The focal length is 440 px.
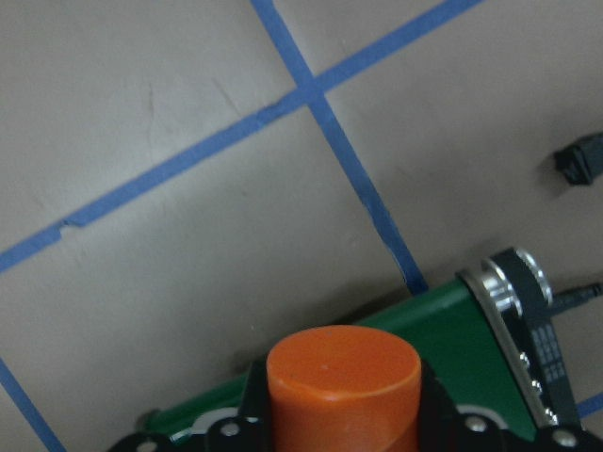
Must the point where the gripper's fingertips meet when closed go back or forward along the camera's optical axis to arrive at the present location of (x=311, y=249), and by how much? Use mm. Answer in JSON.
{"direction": "forward", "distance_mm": 82}

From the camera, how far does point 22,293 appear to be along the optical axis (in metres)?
0.250

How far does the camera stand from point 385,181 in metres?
0.235

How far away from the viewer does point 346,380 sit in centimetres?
12.5

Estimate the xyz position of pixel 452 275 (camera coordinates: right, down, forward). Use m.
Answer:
(0.082, 0.026, 0.242)

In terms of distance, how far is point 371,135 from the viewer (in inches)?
9.13

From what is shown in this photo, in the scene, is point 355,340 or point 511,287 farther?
point 511,287

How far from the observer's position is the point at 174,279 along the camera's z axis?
0.246 m

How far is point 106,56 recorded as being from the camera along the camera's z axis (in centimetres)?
22.8

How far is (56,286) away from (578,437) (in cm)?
25.3

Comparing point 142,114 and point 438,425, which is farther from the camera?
point 142,114

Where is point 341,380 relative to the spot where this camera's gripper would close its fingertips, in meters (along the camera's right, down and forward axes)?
(-0.002, -0.014, -0.035)

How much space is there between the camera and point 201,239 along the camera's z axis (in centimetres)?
24.2

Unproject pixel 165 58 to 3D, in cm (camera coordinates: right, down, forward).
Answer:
(-7.2, -8.8, 22.8)

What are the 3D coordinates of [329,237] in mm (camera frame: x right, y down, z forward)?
(14, 5, 241)

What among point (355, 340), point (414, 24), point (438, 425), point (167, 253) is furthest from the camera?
point (167, 253)

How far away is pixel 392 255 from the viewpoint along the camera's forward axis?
0.241 meters

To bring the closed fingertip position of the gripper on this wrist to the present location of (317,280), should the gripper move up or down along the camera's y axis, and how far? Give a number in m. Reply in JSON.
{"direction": "up", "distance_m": 0.028}

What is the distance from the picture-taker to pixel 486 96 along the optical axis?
0.747 ft

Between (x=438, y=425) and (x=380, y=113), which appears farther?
(x=380, y=113)

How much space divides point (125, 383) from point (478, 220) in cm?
22.2

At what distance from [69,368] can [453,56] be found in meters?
0.277

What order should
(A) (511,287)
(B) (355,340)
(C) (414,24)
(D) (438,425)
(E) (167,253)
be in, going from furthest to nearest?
(E) (167,253) > (C) (414,24) > (A) (511,287) > (B) (355,340) > (D) (438,425)

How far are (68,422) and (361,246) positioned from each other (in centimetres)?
20.5

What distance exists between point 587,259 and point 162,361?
24.6 centimetres

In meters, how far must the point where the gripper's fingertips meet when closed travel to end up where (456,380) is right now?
0.053

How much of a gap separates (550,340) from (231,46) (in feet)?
0.671
